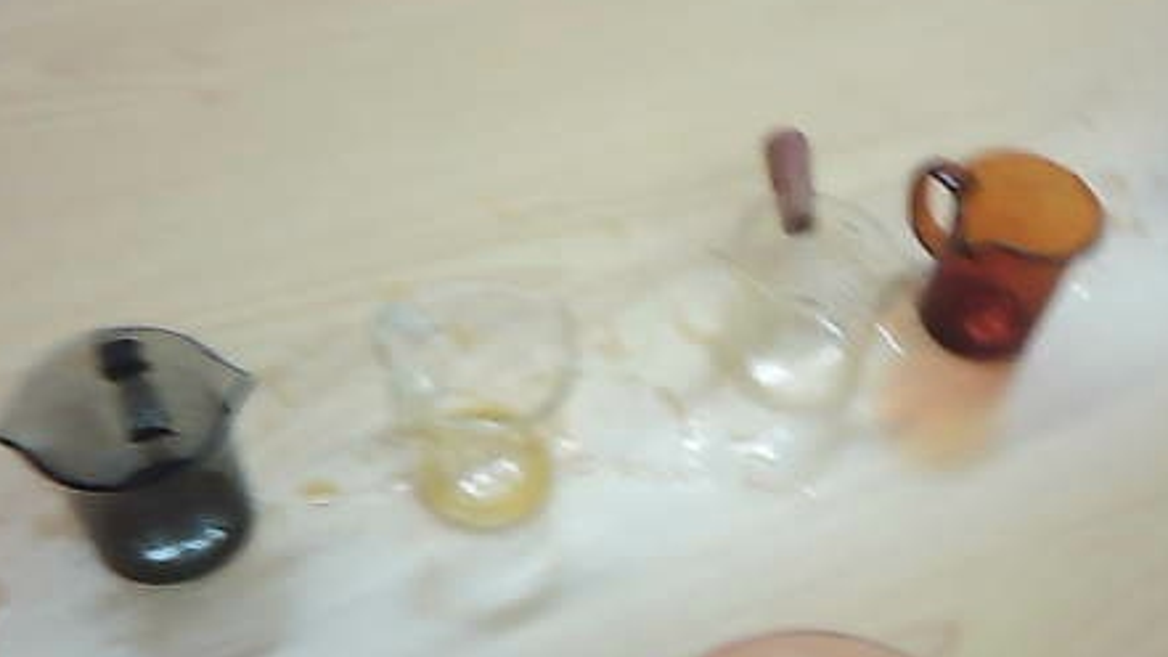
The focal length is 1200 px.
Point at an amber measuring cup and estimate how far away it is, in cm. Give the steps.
Position in the image: (1026, 213)
Opposite edges: (1005, 152), (1005, 356)
Span in the image = 356 - 152 = 204 px
Actual span ~ 7.9 cm
Distance from the camera = focal length * actual span / span in the image = 1200 * 7.9 / 204 = 46.5 cm
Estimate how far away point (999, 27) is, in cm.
62.1
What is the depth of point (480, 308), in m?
0.465
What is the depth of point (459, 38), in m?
0.552
